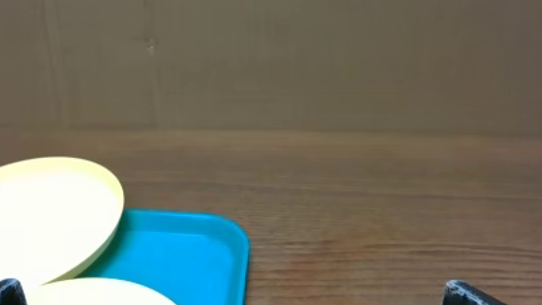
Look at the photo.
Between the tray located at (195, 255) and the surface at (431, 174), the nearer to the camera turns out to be the tray located at (195, 255).
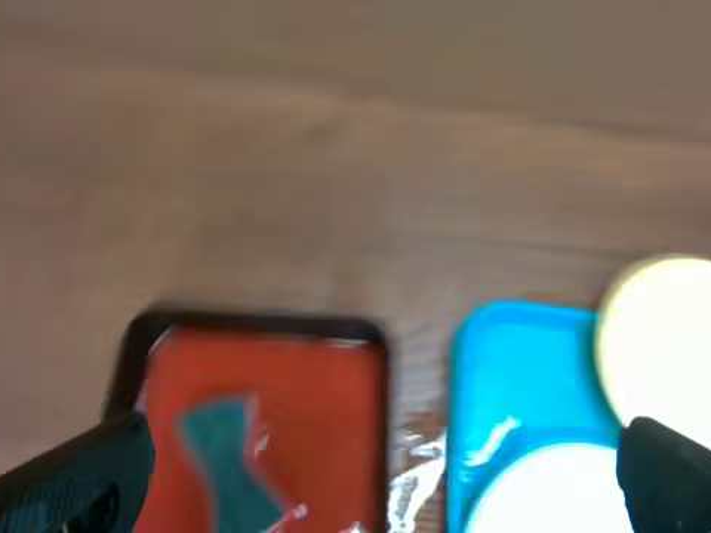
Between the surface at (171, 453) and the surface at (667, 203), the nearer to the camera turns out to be the surface at (171, 453).
